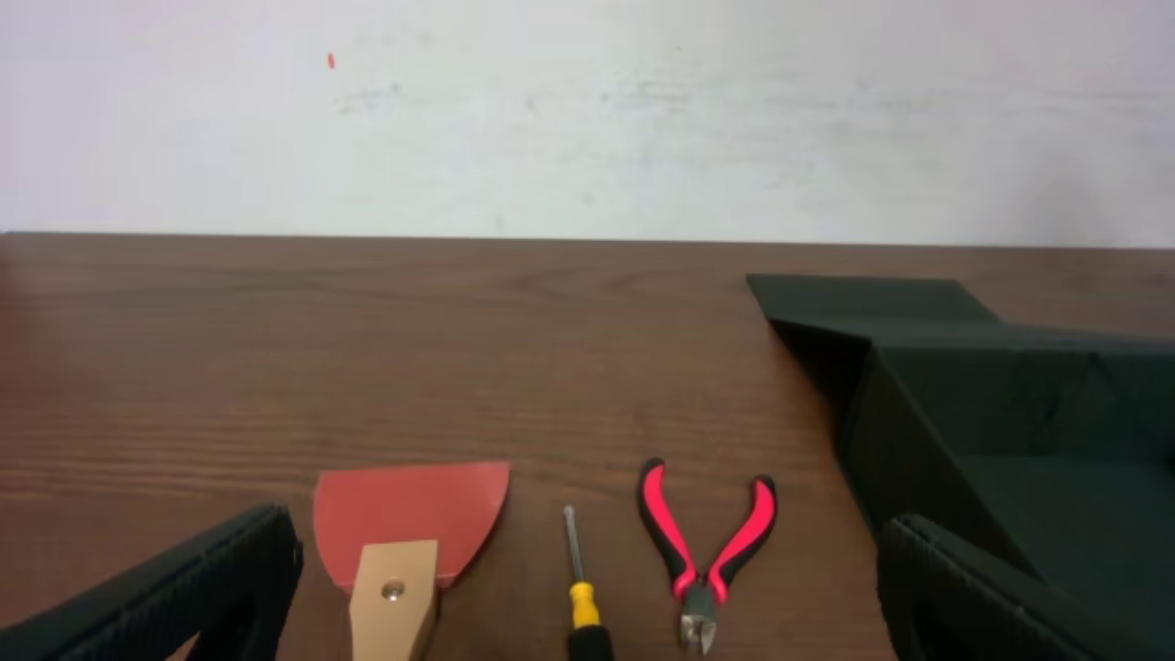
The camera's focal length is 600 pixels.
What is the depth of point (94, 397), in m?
0.386
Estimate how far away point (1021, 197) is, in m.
0.644
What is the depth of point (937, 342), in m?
0.318
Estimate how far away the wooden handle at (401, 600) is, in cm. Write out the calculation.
Real size ~ 3.5 cm
Edges: (351, 600), (436, 600)
Size in pixels = 436 - 351 = 85 px
Depth = focal length * real size / size in pixels = 600 * 3.5 / 85 = 24.7 cm
